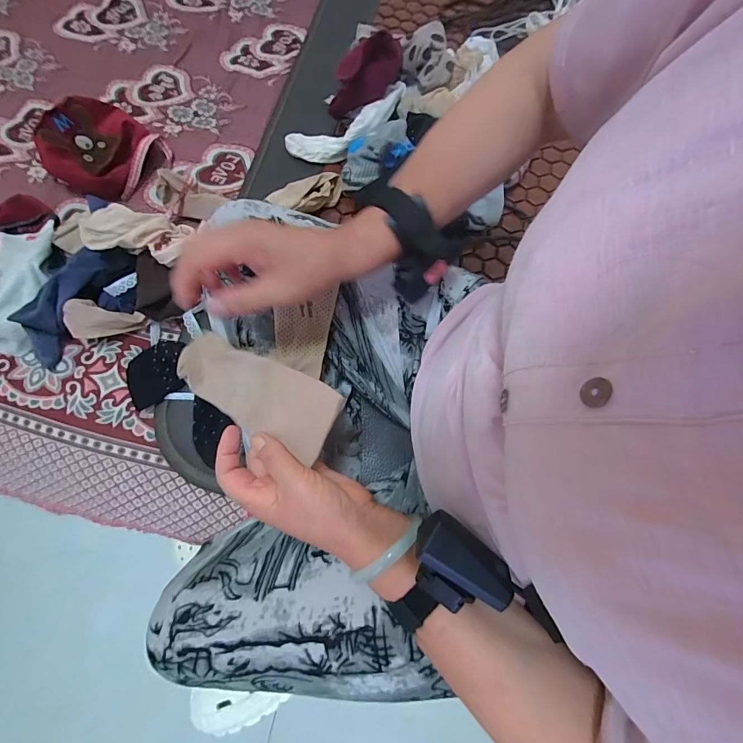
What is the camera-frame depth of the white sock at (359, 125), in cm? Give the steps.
Opposite edges: (285, 147), (406, 89)
True size across the view ≈ 20.5 cm
Size in pixels = √((406 − 285)² + (147 − 89)²) = 134 px
Focal length ≈ 380 px
Distance from the camera = focal length × true size / size in pixels = 380 × 20.5 / 134 = 58.1 cm
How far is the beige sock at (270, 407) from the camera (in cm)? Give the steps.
Opposite edges: (178, 360), (330, 429)
True size across the view ≈ 16.7 cm
Size in pixels = √((330 − 178)² + (429 − 360)²) = 167 px
Distance from the camera = focal length × true size / size in pixels = 380 × 16.7 / 167 = 38.0 cm
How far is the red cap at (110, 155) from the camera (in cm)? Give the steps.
Opposite edges: (44, 112), (144, 181)
True size across the view ≈ 18.7 cm
Size in pixels = √((144 − 44)² + (181 − 112)²) = 121 px
Distance from the camera = focal length × true size / size in pixels = 380 × 18.7 / 121 = 58.7 cm
